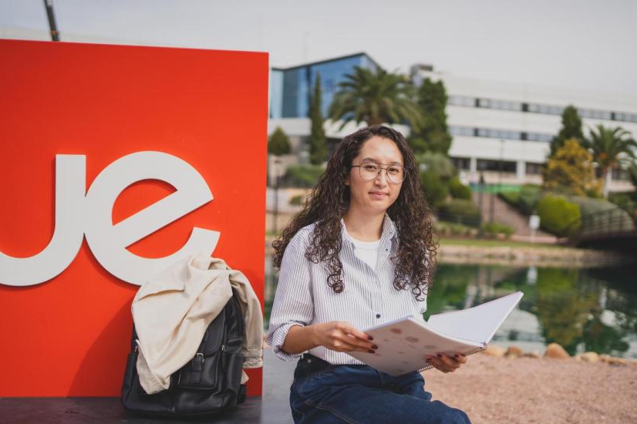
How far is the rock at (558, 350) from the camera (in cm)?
788.7
